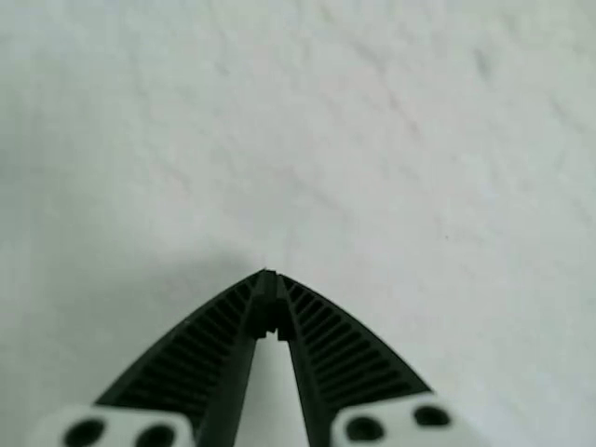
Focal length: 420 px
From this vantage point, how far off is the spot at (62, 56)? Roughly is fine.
Looks like 15cm.
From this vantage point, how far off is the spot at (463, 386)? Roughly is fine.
Looks like 13cm.
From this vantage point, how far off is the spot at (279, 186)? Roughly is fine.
Looks like 14cm.
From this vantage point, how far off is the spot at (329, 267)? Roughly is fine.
Looks like 14cm.
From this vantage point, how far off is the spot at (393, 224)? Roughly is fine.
Looks like 14cm.
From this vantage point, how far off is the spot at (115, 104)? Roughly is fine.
Looks like 15cm.
